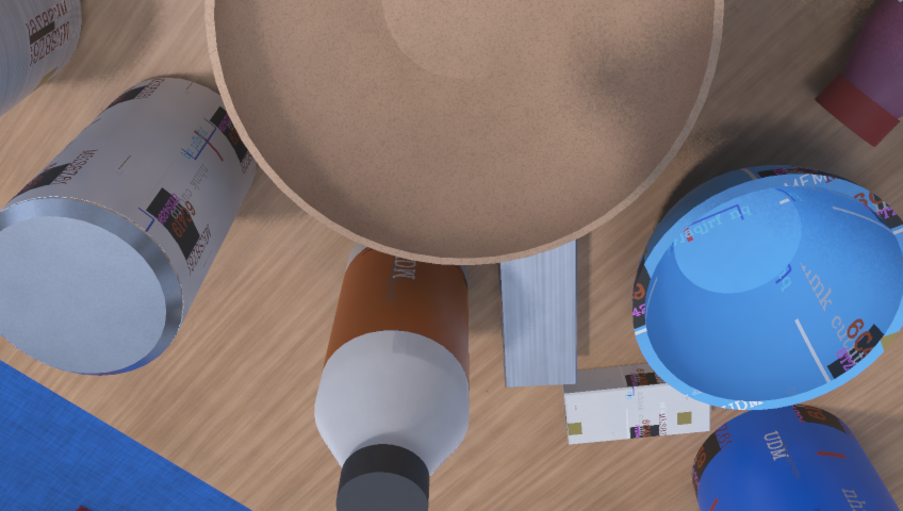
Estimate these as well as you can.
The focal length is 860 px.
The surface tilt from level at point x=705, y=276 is 0 degrees.
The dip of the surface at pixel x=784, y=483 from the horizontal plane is 90 degrees.
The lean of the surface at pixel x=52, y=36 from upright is 0 degrees.
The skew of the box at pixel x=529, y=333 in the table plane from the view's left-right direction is 86 degrees.
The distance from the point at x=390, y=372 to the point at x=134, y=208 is 10.0 centimetres.
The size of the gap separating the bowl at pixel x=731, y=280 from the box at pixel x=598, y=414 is 2.3 centimetres.
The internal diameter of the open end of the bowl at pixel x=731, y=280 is 10.2 centimetres.
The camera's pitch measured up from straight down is 30 degrees.
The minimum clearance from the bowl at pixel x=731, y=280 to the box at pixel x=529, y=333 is 2.6 centimetres.
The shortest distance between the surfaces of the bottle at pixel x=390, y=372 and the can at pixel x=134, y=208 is 5.4 centimetres.
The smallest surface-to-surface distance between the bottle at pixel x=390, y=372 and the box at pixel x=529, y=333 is 1.4 centimetres.
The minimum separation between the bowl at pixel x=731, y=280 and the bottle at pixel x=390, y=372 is 6.8 centimetres.
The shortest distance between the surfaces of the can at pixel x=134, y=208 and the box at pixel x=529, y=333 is 10.6 centimetres.
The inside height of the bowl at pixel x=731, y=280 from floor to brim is 5.1 centimetres.
